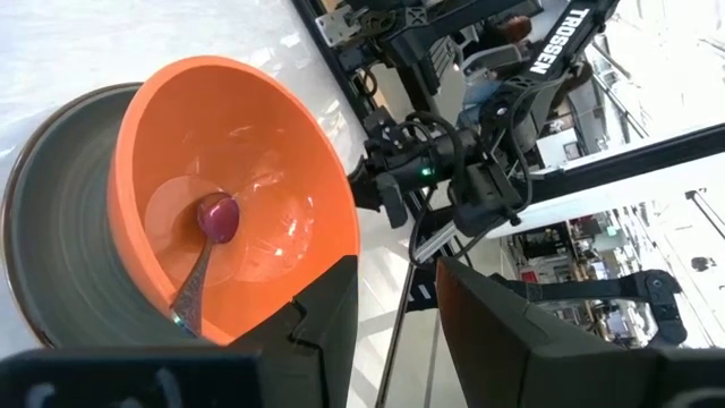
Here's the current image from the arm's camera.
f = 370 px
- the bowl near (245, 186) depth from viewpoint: 34.0 centimetres
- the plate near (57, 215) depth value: 23.3 centimetres
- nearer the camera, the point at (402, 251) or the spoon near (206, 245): the spoon near (206, 245)
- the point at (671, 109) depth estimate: 362.5 centimetres
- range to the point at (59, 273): 22.7 centimetres
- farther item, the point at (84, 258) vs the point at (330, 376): the point at (84, 258)
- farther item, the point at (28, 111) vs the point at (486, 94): the point at (486, 94)
